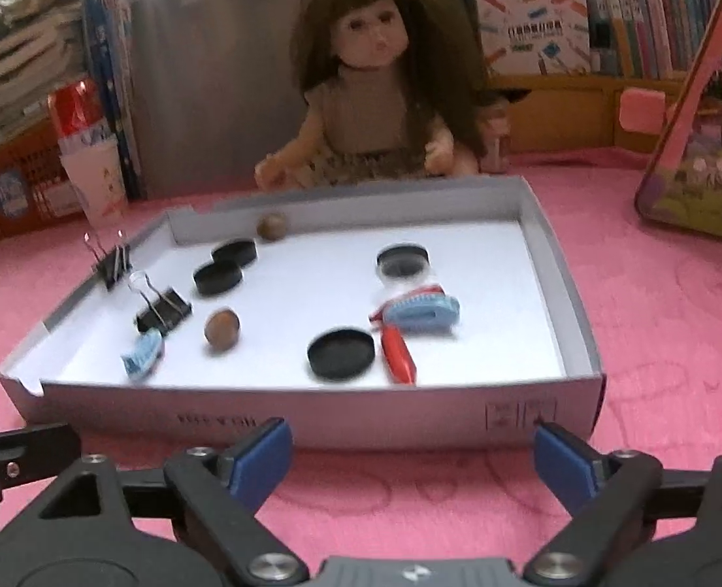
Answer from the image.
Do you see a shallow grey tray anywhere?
yep
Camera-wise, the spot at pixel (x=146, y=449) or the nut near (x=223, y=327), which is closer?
Checking the spot at pixel (x=146, y=449) against the nut near (x=223, y=327), the one with less depth is the spot at pixel (x=146, y=449).
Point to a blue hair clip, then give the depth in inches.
(x=141, y=353), 10 inches
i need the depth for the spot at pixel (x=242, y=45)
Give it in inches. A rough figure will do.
Relative to the camera, the spot at pixel (x=242, y=45) sits at a depth of 19 inches.
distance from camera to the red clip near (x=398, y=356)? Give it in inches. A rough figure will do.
As far as I can tell, the red clip near (x=398, y=356) is 9 inches from the camera.
